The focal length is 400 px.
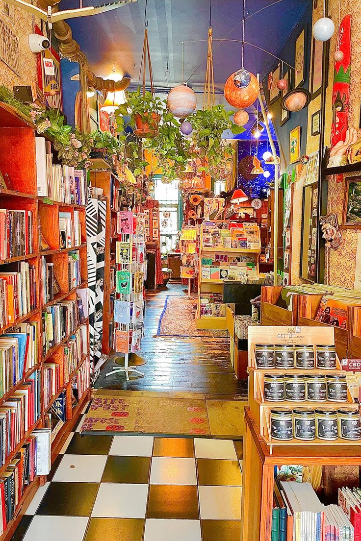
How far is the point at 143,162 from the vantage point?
156 inches

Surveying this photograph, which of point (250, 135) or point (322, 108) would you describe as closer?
point (322, 108)

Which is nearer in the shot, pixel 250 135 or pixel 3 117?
pixel 3 117

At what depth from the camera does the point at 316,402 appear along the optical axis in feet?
5.52

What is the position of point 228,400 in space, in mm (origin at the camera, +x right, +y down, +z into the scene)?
(511, 1385, 4238)

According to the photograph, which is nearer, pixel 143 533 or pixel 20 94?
pixel 143 533

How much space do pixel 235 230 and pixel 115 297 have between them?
264 cm

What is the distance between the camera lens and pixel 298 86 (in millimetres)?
4742

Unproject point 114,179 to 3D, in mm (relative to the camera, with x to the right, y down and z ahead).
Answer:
(-950, -1301, 5676)

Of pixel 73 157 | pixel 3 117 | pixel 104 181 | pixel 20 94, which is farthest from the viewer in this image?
pixel 104 181

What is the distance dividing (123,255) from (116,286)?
0.38 meters

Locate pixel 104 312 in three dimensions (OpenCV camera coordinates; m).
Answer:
(-1.05, 0.58, 5.45)

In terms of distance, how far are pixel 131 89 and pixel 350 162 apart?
16.9ft

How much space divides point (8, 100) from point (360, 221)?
2631 millimetres

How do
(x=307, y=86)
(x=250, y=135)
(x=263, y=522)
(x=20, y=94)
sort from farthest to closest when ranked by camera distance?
(x=250, y=135)
(x=307, y=86)
(x=20, y=94)
(x=263, y=522)

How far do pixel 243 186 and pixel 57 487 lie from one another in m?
8.43

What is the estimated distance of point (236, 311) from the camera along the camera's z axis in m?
5.21

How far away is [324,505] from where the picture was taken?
184cm

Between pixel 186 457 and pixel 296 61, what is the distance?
460 cm

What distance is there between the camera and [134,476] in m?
2.91

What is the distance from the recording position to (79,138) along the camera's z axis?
3744mm

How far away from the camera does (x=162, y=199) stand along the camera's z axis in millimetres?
14992

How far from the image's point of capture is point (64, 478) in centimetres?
287
